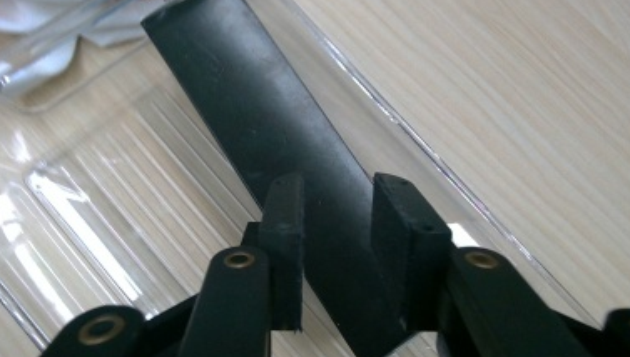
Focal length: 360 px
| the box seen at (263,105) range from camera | 17cm. |
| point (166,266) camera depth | 20cm. |
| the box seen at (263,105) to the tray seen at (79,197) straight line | 12cm. |
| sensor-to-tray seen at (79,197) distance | 20cm. |
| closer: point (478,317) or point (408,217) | Point (478,317). |
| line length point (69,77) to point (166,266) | 13cm. |
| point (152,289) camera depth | 20cm. |
